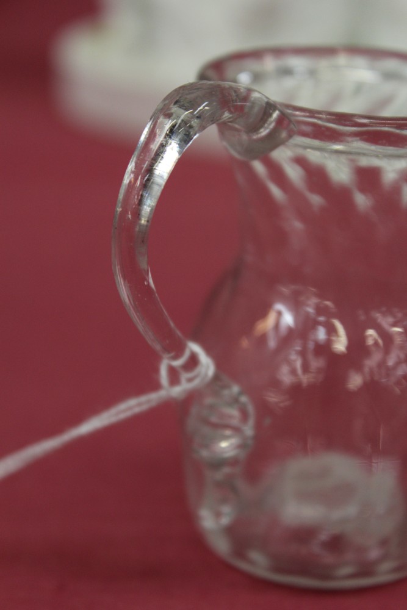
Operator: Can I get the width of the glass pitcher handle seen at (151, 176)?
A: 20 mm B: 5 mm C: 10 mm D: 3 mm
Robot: A: 20 mm
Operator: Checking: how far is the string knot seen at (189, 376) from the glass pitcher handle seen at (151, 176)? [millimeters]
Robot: 35 mm
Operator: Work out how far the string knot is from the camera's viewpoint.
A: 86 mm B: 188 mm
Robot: B: 188 mm
